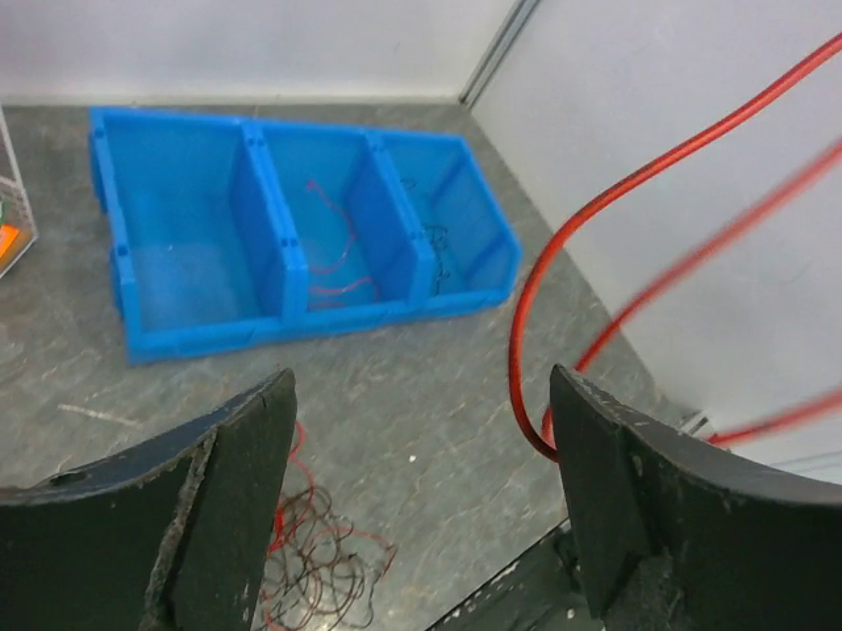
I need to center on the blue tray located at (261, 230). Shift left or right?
The blue tray located at (261, 230) is positioned to the gripper's left.

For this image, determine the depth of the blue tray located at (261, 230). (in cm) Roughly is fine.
The image puts the blue tray located at (261, 230) at a depth of 54 centimetres.

